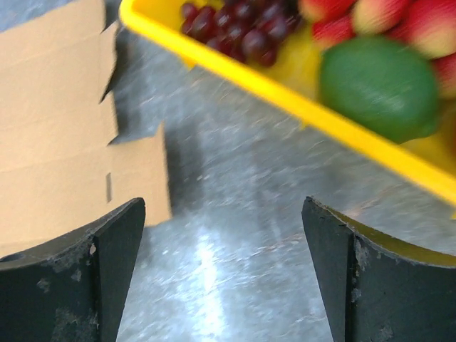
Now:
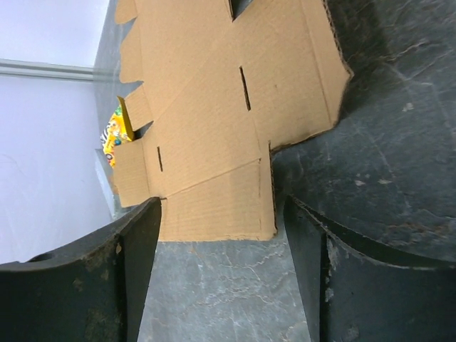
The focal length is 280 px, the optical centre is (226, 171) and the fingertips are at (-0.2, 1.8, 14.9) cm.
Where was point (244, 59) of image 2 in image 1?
[113, 170]
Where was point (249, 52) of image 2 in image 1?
[117, 168]
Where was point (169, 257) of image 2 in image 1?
out of view
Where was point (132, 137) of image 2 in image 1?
out of view
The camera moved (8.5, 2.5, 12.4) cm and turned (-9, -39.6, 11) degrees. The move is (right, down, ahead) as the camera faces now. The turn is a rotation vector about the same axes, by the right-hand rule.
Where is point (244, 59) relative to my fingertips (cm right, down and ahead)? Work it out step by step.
Same point in image 1: (113, 170)
Lens distortion: small
Without the rotation = (113, 170) rotated by (9, 39.6, -11) degrees = (311, 127)
Parallax in y = 127 - 59 = 68 px
Pixels from centre = 127 - 171 = -44 px
Depth = (focal length * move down - pixels from centre * move ahead) / parallax = (280 * 2.5 - (-44) * 12.4) / 68 = (700 - (-545.6)) / 68 = 1245.6 / 68 = 18.3 cm
Right of the camera = (x - centre x) * depth / focal length = (244 - 226) * 18.3 / 280 = 1.2 cm
Down from the camera = (y - centre y) * depth / focal length = (59 - 171) * 18.3 / 280 = -7.3 cm
From the fingertips = (right, down, depth) - fingertips = (1.2, -7.3, 18.3) - (-0.2, 1.8, 14.9) = (1.4, -9.1, 3.4) cm
Would closing now pinch that exact spot? no
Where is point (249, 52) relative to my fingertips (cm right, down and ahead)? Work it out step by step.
Same point in image 1: (117, 168)
Lens distortion: small
Without the rotation = (117, 168) rotated by (9, 39.6, -11) degrees = (315, 124)
Parallax in y = 124 - 52 = 72 px
Pixels from centre = 124 - 171 = -47 px
Depth = (focal length * move down - pixels from centre * move ahead) / parallax = (280 * 2.5 - (-47) * 12.4) / 72 = (700 - (-582.8)) / 72 = 1282.8 / 72 = 17.8 cm
Right of the camera = (x - centre x) * depth / focal length = (249 - 226) * 17.8 / 280 = 1.5 cm
Down from the camera = (y - centre y) * depth / focal length = (52 - 171) * 17.8 / 280 = -7.6 cm
From the fingertips = (right, down, depth) - fingertips = (1.5, -7.6, 17.8) - (-0.2, 1.8, 14.9) = (1.7, -9.4, 2.9) cm
Would closing now pinch that exact spot? no
